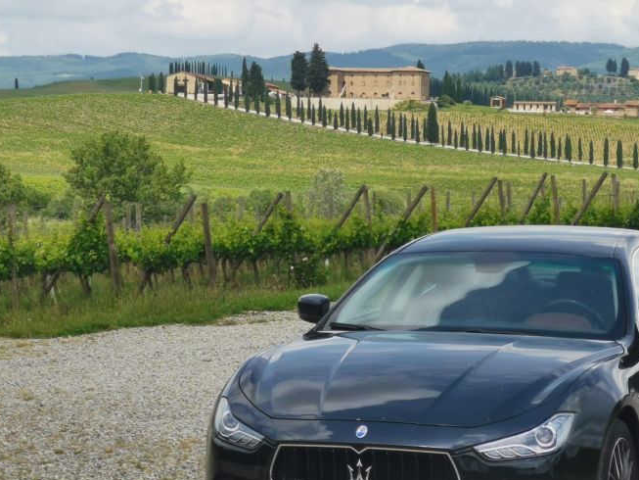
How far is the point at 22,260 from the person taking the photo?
2016 cm

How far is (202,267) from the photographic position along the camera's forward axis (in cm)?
2224

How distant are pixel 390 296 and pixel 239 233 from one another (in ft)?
51.5

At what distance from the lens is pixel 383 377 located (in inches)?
222

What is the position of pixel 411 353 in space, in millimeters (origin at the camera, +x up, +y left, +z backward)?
(-514, -418, -5953)

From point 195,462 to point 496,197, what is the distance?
69.3 meters

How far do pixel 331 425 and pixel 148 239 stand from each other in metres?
16.2

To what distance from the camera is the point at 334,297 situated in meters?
20.7

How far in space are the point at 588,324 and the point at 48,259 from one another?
585 inches

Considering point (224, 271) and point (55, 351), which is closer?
point (55, 351)

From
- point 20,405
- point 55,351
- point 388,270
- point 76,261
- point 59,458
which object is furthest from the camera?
point 76,261

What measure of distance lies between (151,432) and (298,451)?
4.35 metres

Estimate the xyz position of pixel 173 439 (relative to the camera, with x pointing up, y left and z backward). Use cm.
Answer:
(-141, 103, -929)

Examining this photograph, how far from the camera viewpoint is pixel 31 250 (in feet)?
66.6

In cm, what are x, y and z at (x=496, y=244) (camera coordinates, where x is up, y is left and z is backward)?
(-2, -94, -697)

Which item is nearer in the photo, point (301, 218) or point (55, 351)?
point (55, 351)

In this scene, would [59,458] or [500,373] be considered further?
[59,458]

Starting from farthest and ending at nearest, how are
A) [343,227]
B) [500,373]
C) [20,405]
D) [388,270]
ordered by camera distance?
1. [343,227]
2. [20,405]
3. [388,270]
4. [500,373]

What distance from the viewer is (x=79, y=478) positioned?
8.01 m

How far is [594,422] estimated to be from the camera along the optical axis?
5.42m

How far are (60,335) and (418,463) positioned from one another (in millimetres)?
12985

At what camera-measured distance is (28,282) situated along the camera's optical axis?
20641 mm

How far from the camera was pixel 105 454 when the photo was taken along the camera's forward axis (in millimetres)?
8760
